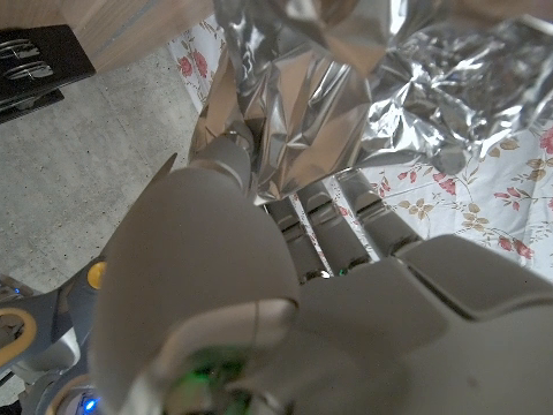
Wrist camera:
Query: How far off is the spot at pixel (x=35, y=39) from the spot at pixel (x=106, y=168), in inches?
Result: 23.2 inches
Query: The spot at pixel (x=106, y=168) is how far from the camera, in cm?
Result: 77.9 centimetres
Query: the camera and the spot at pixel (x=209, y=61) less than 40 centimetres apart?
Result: no
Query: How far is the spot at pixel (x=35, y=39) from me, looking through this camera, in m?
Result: 0.259 metres
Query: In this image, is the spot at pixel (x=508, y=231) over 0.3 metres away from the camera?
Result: yes
